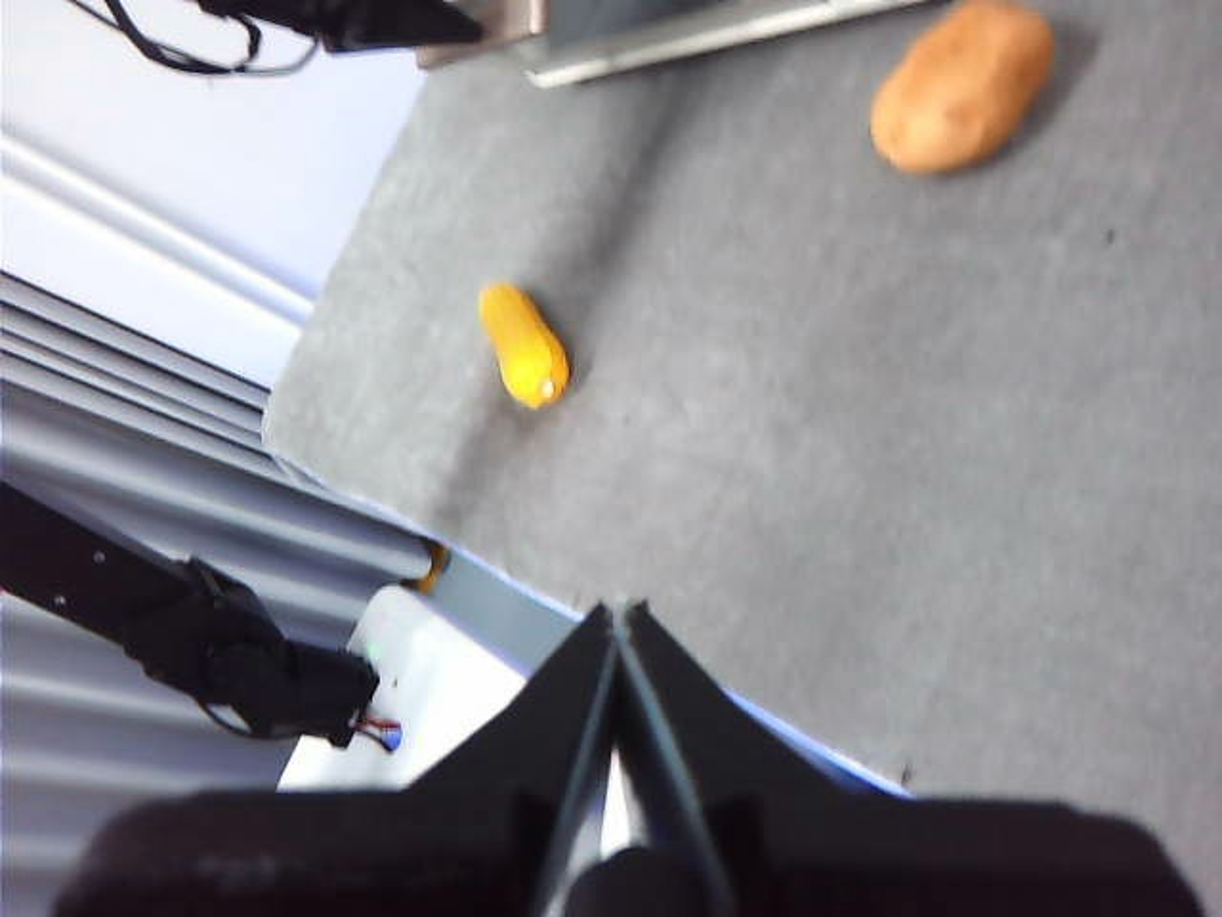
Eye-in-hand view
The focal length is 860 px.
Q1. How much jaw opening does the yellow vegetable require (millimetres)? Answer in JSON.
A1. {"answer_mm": 47}

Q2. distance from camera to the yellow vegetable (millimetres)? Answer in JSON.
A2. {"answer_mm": 577}

